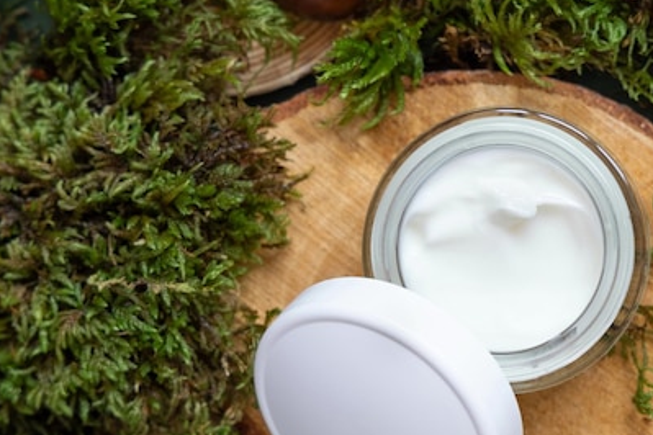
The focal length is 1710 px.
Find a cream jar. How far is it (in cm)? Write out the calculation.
Position in the image: (514, 239)
Edges: (403, 151), (625, 327)
Size in pixels = √((625 − 403)² + (327 − 151)²) = 283 px
Actual size ≈ 6.4 cm
Distance = focal length × actual size / size in pixels = 1710 × 6.4 / 283 = 38.7 cm
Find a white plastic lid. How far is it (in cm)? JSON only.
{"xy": [388, 404], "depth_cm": 36.7}
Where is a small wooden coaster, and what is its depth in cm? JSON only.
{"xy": [560, 421], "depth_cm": 39.9}
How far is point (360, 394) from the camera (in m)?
0.37
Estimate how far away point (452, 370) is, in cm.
36.0
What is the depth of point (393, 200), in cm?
38.8
